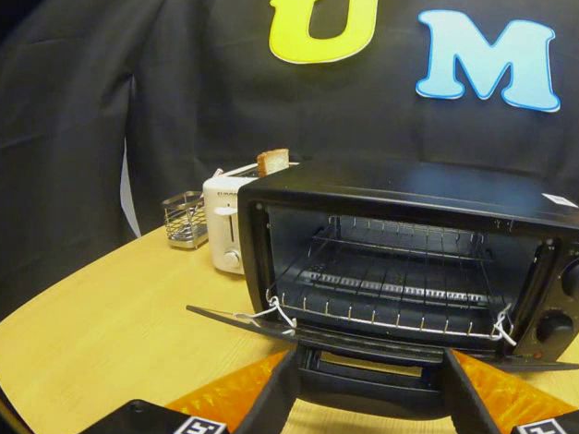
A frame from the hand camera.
1. Is it the spot at (x=511, y=235) or the white pop-up toaster located at (x=225, y=224) that's farther from the camera?
The white pop-up toaster located at (x=225, y=224) is more distant.
2. Calculate the distance from the spot at (x=444, y=420) to the white pop-up toaster located at (x=225, y=224).
Straight line: 0.384 meters.
3. what's the real distance the spot at (x=227, y=397) to the spot at (x=327, y=416)
approx 0.174 meters
4. If you measured from the camera, would the spot at (x=227, y=397) or the spot at (x=241, y=126) be closer?
Going with the spot at (x=227, y=397).
5. Where along the depth axis is the spot at (x=488, y=217), counting from the camera?
Estimated at 0.179 meters.
6. Depth-wise, the spot at (x=543, y=102) or the spot at (x=444, y=420): which comes first?
The spot at (x=444, y=420), I think.
7. Please report the distance between the lens and the spot at (x=327, y=416).
That's 0.209 meters.
